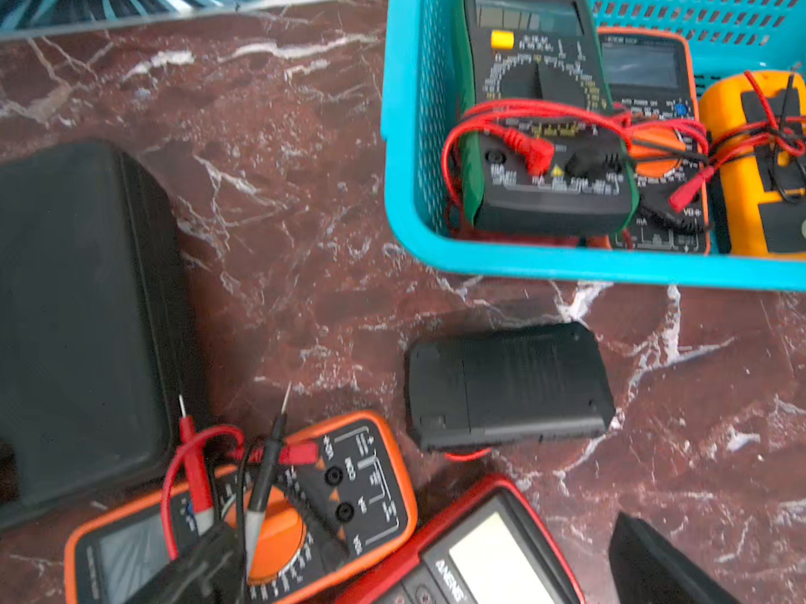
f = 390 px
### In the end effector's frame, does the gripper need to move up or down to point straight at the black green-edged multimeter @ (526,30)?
Move up.

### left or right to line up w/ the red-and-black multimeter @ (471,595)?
Right for the red-and-black multimeter @ (471,595).

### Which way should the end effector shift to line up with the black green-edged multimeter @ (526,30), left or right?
Right, I think.

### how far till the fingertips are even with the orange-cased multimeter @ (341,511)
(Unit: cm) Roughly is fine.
Looks like 8 centimeters.

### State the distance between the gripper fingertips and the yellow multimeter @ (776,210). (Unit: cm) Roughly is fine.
My estimate: 32 centimeters.

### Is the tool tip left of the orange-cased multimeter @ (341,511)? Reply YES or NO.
NO

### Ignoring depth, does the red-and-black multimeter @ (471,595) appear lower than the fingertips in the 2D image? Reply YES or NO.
YES.

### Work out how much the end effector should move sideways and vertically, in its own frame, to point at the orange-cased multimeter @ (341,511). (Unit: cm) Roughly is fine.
You'd move 5 centimeters left and 10 centimeters down.

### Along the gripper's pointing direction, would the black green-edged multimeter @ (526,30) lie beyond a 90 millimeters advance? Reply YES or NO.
YES

